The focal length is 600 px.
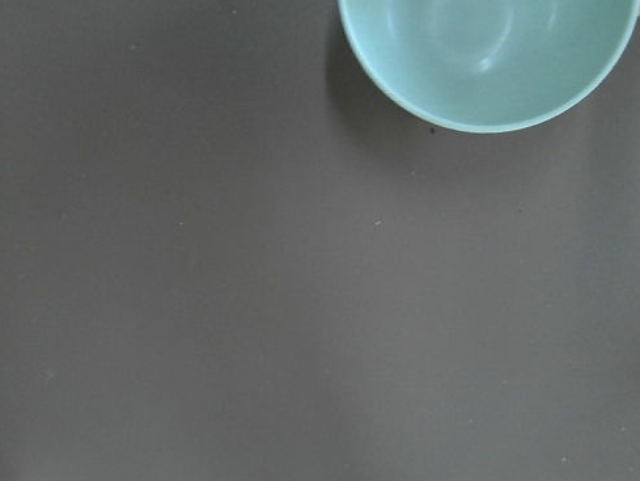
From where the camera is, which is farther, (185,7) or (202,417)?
(202,417)

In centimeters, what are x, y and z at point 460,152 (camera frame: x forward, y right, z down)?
(33.0, 7.6, -4.8)

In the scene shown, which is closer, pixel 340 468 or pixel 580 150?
pixel 580 150

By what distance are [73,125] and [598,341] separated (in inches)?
12.41

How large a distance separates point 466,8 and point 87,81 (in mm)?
208

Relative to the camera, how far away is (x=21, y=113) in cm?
33.2

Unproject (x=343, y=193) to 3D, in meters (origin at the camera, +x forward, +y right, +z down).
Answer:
(0.333, 0.013, -0.026)

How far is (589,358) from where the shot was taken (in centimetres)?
34.1

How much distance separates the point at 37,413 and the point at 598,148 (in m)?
0.35

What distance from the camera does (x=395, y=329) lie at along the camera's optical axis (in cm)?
34.2

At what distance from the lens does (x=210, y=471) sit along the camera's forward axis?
0.35m

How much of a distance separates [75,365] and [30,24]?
0.19 metres

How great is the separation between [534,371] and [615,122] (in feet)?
0.47

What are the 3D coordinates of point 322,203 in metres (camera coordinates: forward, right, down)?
(0.334, 0.001, -0.020)

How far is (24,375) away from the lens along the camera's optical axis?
350 millimetres

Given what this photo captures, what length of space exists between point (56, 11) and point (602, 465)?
1.300 ft

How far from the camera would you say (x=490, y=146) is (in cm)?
32.9

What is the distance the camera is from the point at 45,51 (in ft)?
1.08

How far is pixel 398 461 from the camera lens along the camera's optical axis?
1.151 ft

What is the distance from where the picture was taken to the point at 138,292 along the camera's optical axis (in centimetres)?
34.3

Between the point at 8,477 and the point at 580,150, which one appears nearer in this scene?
the point at 580,150
